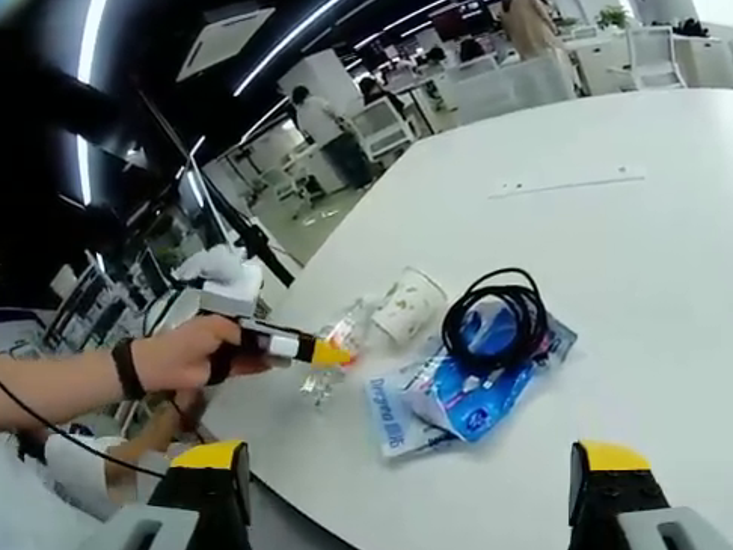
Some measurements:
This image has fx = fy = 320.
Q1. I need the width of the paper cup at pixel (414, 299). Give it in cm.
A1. ~7.9 cm

